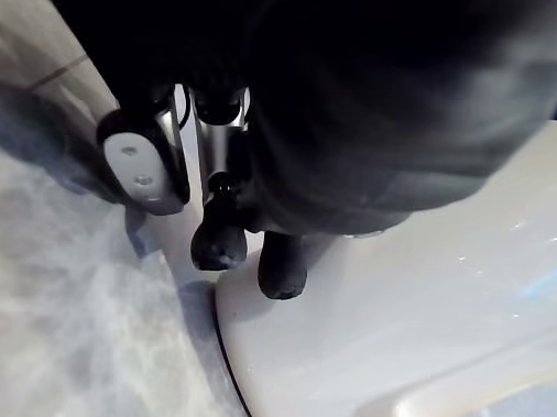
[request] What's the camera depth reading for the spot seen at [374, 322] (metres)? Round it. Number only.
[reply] 0.12
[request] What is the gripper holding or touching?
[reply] Something dark, possibly a black bag or fabric
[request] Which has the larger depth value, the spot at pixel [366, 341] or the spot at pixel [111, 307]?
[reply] spot at pixel [366, 341]
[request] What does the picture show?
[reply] A close-up from a gripper camera shows black and silver gripper parts and a large dark object above a glossy white curved surface, with a mottled grey-white surface on the left.
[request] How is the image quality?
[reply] The image is somewhat soft and blurry, with deep shadows at the top and brighter areas below.
